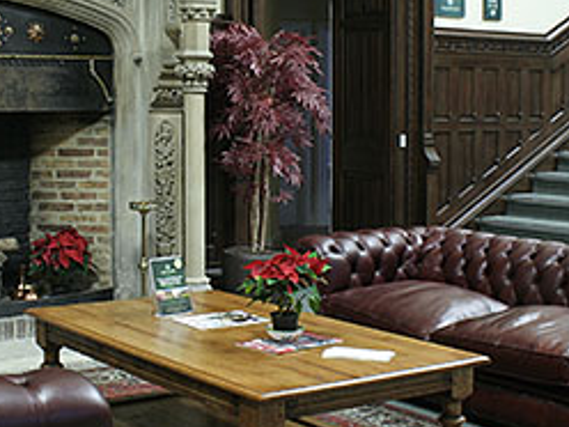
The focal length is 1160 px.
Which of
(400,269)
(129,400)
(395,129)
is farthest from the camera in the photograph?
(395,129)

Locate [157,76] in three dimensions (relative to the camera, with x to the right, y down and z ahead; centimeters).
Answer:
(-75, -80, 675)

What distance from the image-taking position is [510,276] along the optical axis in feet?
19.2

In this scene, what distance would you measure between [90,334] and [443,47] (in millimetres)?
4711

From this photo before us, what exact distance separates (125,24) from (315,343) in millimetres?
3053

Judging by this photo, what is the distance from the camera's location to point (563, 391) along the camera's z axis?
4.67m

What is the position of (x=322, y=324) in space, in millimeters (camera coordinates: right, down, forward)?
(149, 444, 4734)

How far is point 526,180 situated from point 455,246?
3.03 m

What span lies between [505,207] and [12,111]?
13.2ft

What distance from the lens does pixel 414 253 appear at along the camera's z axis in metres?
6.29

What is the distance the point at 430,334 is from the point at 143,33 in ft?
8.85

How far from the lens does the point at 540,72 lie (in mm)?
9148

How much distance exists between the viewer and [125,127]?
6.86 m

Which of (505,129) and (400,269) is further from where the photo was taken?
(505,129)

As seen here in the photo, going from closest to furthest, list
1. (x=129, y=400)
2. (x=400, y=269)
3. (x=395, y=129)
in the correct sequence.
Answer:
(x=129, y=400) < (x=400, y=269) < (x=395, y=129)

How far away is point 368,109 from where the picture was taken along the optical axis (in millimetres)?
8385

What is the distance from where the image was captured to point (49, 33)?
659 cm

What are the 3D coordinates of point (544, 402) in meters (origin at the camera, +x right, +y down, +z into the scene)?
(1.03, 0.74, 4.74)

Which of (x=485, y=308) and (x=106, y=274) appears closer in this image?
(x=485, y=308)

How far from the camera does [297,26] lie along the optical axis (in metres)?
11.3

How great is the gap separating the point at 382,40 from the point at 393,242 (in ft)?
7.80

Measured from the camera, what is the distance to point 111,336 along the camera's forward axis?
4468mm

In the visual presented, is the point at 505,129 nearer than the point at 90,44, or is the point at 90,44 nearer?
the point at 90,44
